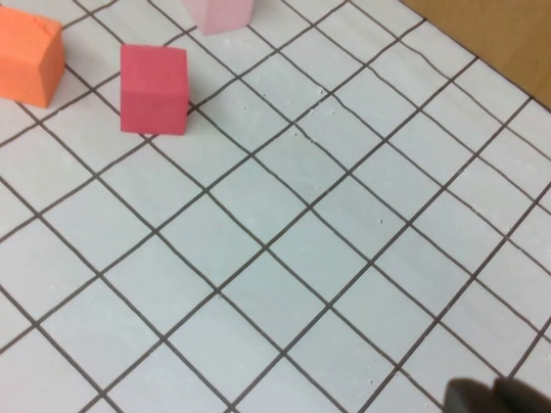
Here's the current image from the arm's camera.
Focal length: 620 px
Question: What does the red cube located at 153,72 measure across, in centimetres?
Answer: 3.7 centimetres.

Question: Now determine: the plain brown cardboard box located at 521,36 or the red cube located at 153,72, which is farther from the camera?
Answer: The plain brown cardboard box.

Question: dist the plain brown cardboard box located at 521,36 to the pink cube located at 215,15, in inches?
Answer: 8.1 inches.

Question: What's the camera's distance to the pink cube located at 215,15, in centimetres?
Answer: 41.0 centimetres.

